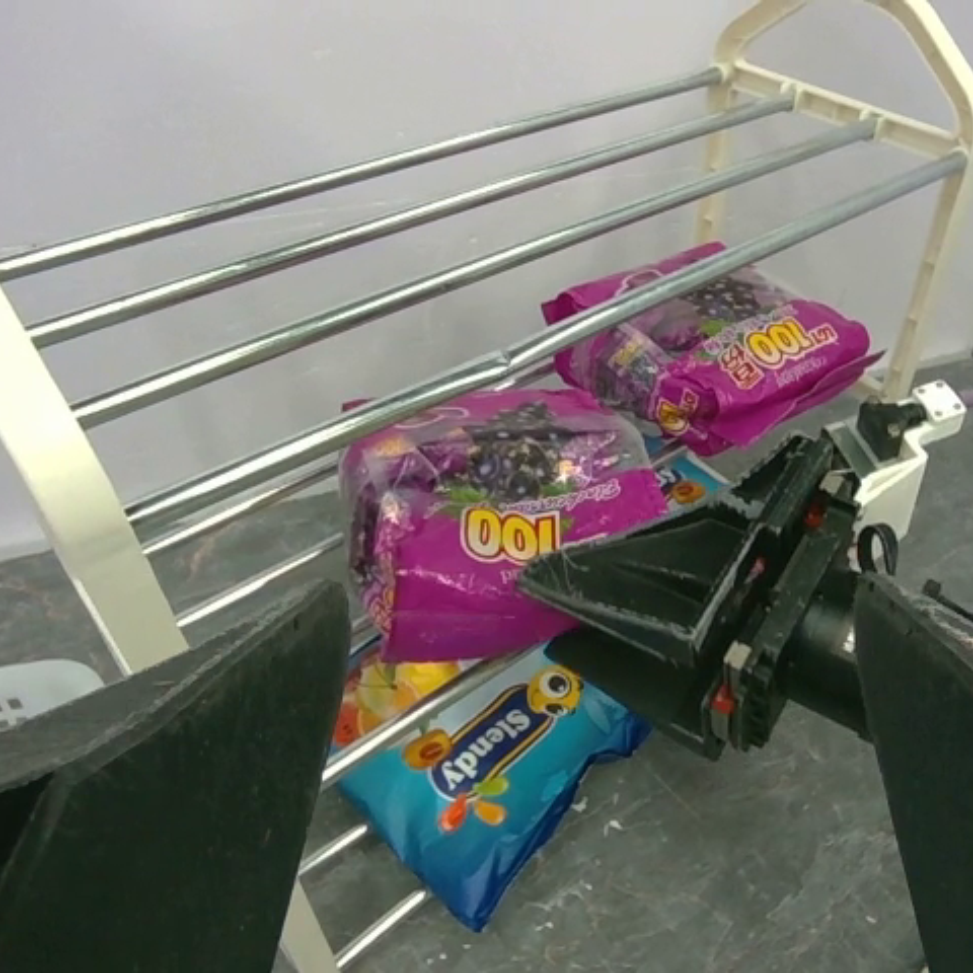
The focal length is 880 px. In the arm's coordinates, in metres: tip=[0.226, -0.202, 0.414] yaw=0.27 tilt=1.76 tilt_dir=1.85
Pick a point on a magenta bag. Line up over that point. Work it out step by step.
Magenta bag: at (736, 355)
Spot straight below the gripper: below the image
Error right in the image ≈ 0.082 m
Error up in the image ≈ 0.325 m
Image right, in the arm's axes = (cos(yaw), sin(yaw)) = (cos(0.27), sin(0.27)) = (0.964, 0.267)
Image up, in the arm's axes = (-sin(yaw), cos(yaw)) = (-0.267, 0.964)
Move = error right × image right + error up × image up = 0.082 × (0.964, 0.267) + 0.325 × (-0.267, 0.964) = (-0.008, 0.335) m
Target = tip + move = (0.226, -0.202) + (-0.008, 0.335) = (0.218, 0.133) m
Length of the move = √((-0.008)² + 0.335²) = 0.335 m
Lined up before the move (within 0.02 m)? 0.335 ≥ 0.02, so no
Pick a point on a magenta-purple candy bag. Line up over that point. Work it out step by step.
Magenta-purple candy bag: at (503, 477)
Spot straight below the gripper: below the image
Error right in the image ≈ -0.039 m
Error up in the image ≈ 0.206 m
Image right, in the arm's axes = (cos(yaw), sin(yaw)) = (cos(0.27), sin(0.27)) = (0.964, 0.267)
Image up, in the arm's axes = (-sin(yaw), cos(yaw)) = (-0.267, 0.964)
Move = error right × image right + error up × image up = -0.039 × (0.964, 0.267) + 0.206 × (-0.267, 0.964) = (-0.093, 0.188) m
Target = tip + move = (0.226, -0.202) + (-0.093, 0.188) = (0.133, -0.014) m
Length of the move = √((-0.093)² + 0.188²) = 0.210 m
Lined up before the move (within 0.02 m)? 0.210 ≥ 0.02, so no
